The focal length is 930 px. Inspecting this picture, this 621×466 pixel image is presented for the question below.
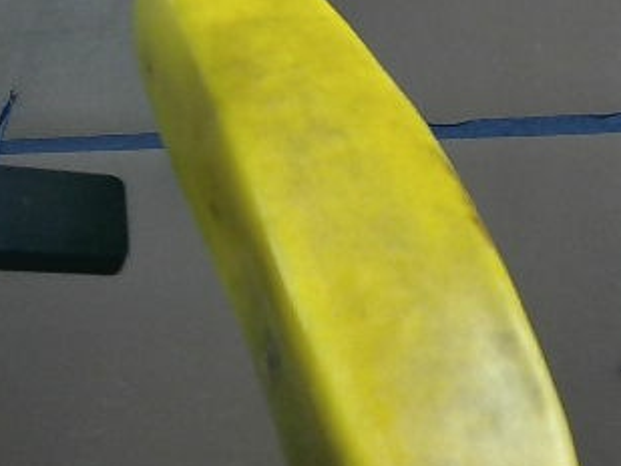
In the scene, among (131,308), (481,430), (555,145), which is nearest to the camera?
(481,430)

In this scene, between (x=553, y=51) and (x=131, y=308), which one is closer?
(x=553, y=51)

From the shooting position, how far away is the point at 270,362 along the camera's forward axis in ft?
0.425

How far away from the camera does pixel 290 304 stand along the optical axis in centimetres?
12.3

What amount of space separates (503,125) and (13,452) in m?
0.308

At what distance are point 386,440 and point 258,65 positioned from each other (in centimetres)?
6.1

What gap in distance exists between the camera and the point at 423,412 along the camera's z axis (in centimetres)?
11.7

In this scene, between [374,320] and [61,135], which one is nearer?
[374,320]

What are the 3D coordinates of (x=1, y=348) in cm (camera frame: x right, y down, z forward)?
(-17.3, 6.4, 54.0)

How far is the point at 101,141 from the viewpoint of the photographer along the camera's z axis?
55.7cm

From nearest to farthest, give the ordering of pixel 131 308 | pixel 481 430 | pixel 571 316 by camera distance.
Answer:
pixel 481 430
pixel 571 316
pixel 131 308

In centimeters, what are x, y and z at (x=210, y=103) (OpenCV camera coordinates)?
(-1.5, -2.0, 14.0)

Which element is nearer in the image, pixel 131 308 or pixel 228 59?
pixel 228 59

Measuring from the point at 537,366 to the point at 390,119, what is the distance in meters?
0.043

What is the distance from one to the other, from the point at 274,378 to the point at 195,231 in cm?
37.9

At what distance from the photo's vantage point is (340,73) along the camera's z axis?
14.4cm

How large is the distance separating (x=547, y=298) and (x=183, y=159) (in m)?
0.286

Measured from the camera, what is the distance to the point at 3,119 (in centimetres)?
60.2

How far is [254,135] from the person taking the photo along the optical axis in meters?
0.135

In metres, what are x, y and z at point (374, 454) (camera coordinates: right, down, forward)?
(0.008, 0.027, 0.115)

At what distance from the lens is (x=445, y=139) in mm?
453

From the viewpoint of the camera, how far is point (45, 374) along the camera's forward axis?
0.519 meters

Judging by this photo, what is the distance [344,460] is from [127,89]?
47.3 centimetres
